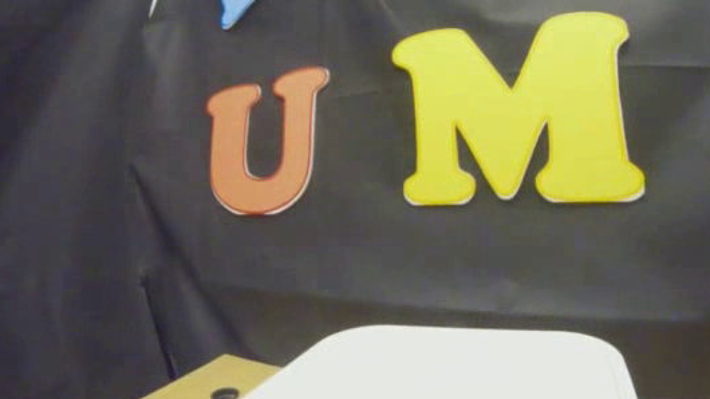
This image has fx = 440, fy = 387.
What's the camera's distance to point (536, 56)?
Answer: 535 mm, roughly.
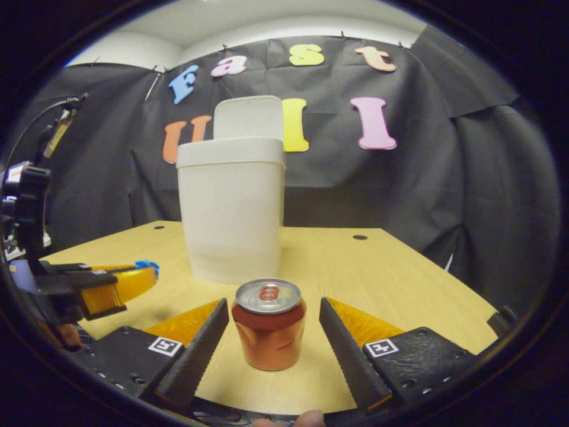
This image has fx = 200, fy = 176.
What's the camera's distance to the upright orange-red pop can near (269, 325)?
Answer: 112 mm, roughly.
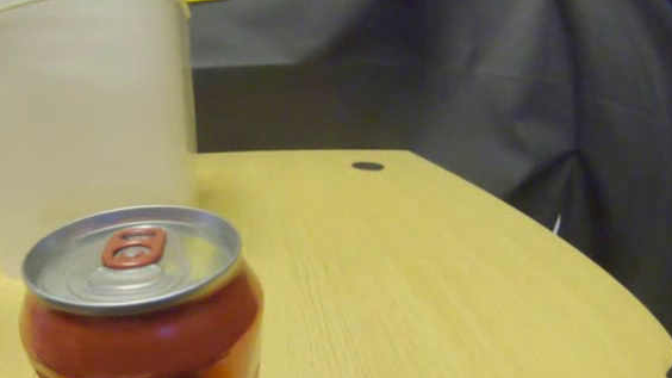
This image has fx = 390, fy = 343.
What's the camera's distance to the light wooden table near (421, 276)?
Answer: 314 mm, roughly.
